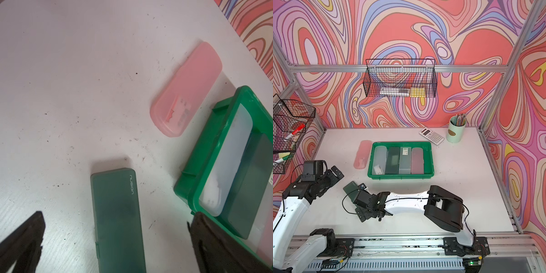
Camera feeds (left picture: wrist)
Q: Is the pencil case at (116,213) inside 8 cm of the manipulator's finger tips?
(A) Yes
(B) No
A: (B) No
